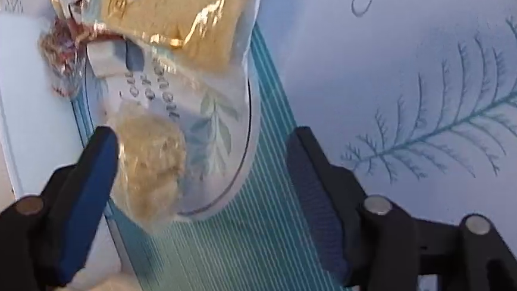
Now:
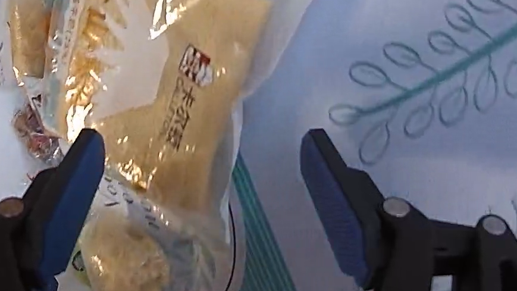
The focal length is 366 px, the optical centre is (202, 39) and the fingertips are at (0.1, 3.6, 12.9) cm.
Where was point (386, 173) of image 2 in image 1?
[373, 18]
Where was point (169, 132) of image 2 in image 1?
out of view
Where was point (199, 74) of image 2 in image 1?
out of view
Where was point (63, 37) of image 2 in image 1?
out of view
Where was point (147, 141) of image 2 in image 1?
[187, 0]
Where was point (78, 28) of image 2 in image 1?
out of view
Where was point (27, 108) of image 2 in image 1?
[55, 27]
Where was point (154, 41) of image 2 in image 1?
out of view
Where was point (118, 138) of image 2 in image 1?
[158, 7]
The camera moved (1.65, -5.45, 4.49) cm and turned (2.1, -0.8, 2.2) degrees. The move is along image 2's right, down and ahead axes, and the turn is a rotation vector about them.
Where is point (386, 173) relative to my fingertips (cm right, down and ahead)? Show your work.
In image 1: (373, 18)
Lens distortion: too large to triangulate
Depth by eye ≈ 11.4 cm
Right of the camera ≈ 6.7 cm
Down from the camera ≈ 4.8 cm
Offset = (right, down, depth) − fingertips = (6.7, 4.8, 11.4) − (0.1, 3.6, 12.9) = (6.6, 1.2, -1.5) cm
If I closed now, would that point be between the fingertips? no
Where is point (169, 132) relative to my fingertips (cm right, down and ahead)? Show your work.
In image 1: out of view, so can't triangulate
Depth by eye ≈ 13.5 cm
Right of the camera = (x − centre x) × depth ÷ focal length = (169 − 202) × 13.5 ÷ 366 = -1.2 cm
Down from the camera = (y − centre y) × depth ÷ focal length = (132 − 39) × 13.5 ÷ 366 = 3.4 cm
Offset = (right, down, depth) − fingertips = (-1.2, 3.4, 13.5) − (0.1, 3.6, 12.9) = (-1.3, -0.2, 0.6) cm
If I closed now, would that point be between the fingertips? maybe
